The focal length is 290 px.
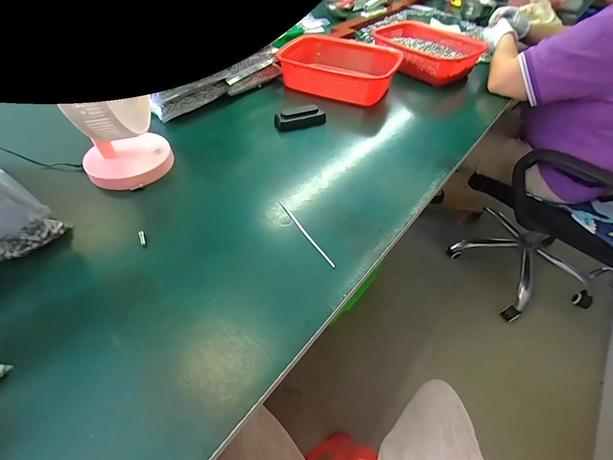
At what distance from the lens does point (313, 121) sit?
615 millimetres

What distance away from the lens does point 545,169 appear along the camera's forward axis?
2.869ft

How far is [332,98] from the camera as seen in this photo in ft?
2.293

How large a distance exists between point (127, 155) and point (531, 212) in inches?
43.04

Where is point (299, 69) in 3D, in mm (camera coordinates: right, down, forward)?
(-15, -370, 674)

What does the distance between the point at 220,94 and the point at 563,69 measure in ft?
2.559

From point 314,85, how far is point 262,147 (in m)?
0.195

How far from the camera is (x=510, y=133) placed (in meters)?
0.970

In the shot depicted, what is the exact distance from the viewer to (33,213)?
0.371 metres

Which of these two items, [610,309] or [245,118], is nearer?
[245,118]

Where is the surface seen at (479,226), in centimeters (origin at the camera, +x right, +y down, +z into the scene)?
(83.4, -1.5, 141.5)

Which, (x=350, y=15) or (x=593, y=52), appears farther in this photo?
(x=350, y=15)

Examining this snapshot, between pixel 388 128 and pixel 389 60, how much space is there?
0.266 metres

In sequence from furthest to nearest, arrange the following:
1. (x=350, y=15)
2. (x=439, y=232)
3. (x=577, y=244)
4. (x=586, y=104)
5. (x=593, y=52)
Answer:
(x=439, y=232) → (x=350, y=15) → (x=577, y=244) → (x=586, y=104) → (x=593, y=52)

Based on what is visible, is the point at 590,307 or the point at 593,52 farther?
the point at 590,307

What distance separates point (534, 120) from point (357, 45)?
1.889 feet

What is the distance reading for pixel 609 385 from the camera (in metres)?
1.156

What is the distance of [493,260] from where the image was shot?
4.127 ft

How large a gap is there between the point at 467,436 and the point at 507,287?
0.944 meters

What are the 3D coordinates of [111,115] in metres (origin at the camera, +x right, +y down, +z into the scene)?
(-0.249, -0.146, 0.373)

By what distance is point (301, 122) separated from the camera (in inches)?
23.92

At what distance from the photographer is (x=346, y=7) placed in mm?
1090

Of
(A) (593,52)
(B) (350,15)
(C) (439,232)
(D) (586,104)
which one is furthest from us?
(C) (439,232)
